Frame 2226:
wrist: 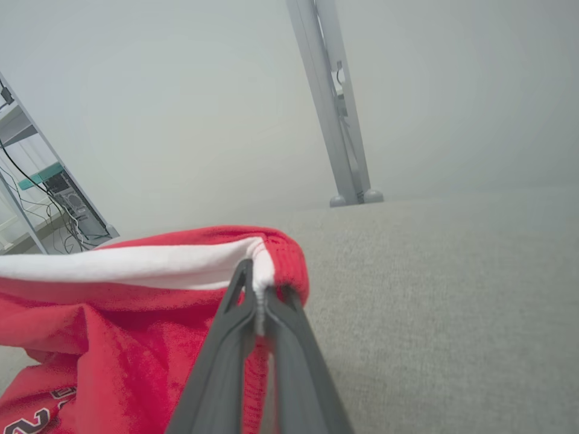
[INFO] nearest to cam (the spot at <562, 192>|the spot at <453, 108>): the spot at <562, 192>
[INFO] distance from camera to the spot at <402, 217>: 0.329 m
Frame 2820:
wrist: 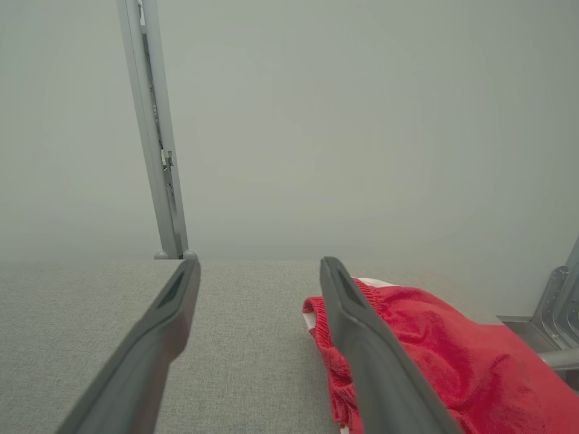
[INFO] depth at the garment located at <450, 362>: 0.230 m
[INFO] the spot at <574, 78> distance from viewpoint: 0.619 m
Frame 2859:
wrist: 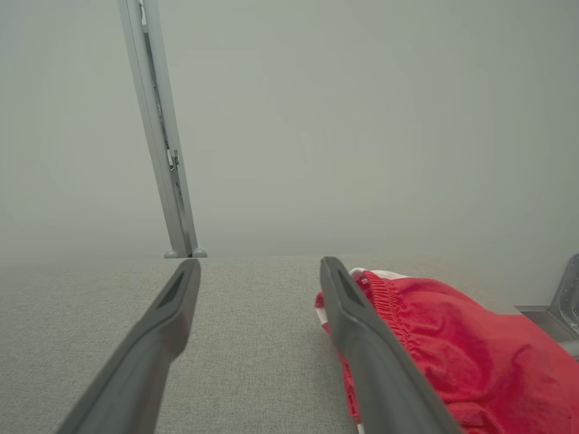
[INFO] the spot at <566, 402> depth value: 0.202 m
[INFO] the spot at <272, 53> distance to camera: 0.595 m
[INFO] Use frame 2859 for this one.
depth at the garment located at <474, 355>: 0.222 m
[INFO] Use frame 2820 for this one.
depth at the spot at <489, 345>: 0.240 m
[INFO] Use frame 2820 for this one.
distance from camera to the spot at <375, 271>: 0.458 m
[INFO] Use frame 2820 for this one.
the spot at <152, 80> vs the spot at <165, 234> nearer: the spot at <152, 80>
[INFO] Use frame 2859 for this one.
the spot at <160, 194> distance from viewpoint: 0.689 m
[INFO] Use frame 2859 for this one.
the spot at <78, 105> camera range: 0.605 m
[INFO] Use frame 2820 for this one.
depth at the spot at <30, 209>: 0.676 m
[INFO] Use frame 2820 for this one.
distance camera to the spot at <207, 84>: 0.615 m
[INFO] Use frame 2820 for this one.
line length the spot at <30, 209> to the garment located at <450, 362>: 0.910 m
